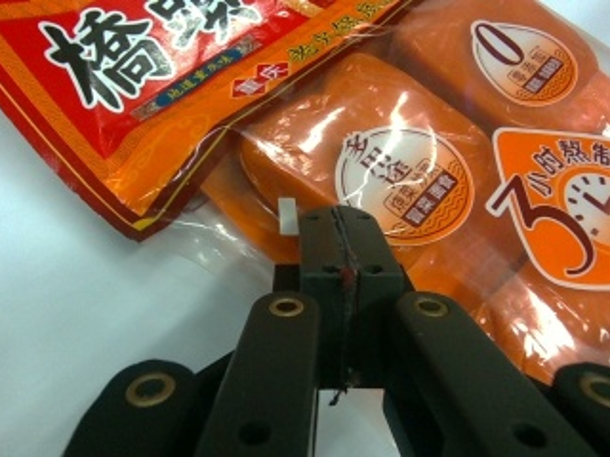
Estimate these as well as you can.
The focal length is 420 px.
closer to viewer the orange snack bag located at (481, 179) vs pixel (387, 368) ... Pixel (387, 368)
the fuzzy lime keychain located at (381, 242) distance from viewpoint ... Fuzzy lime keychain not visible
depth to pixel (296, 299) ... 0.073 m
